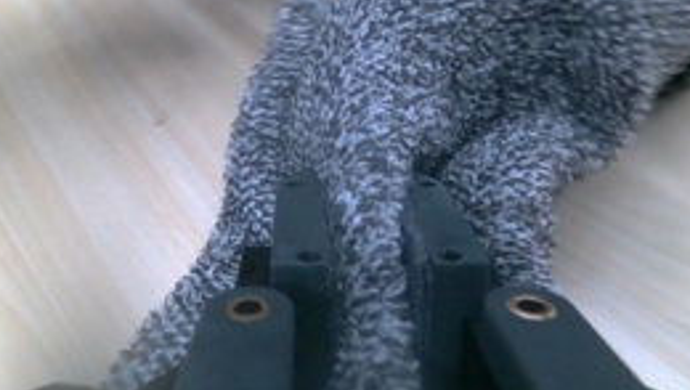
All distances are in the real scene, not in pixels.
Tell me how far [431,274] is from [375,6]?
5.5 centimetres

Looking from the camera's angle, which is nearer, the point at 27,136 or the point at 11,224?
the point at 11,224

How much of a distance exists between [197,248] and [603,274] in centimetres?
11.2

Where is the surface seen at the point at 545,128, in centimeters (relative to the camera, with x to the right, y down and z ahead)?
(3.7, -1.2, 11.0)

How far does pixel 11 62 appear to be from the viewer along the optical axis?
0.24 meters

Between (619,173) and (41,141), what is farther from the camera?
(41,141)

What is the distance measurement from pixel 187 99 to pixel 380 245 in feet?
0.48

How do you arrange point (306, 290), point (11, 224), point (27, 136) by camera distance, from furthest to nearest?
point (27, 136)
point (11, 224)
point (306, 290)

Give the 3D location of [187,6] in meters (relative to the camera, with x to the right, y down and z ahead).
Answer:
(-0.067, -0.080, 0.238)

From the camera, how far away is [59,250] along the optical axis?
18.1 centimetres

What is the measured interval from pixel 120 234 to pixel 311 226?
0.400 feet

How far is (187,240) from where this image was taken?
0.18 meters

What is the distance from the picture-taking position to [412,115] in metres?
0.10

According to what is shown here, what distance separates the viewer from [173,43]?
0.23 metres

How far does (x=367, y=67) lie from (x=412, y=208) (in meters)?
0.03

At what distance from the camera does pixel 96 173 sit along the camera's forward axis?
197 mm

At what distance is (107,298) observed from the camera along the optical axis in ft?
0.56

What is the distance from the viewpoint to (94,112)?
0.21m

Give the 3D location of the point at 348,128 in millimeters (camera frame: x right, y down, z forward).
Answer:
(0, -11, 97)

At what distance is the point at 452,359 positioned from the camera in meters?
0.07

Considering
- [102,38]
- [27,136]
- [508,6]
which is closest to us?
[508,6]

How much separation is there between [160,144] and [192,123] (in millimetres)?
13

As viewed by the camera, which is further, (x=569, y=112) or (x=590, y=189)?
(x=590, y=189)
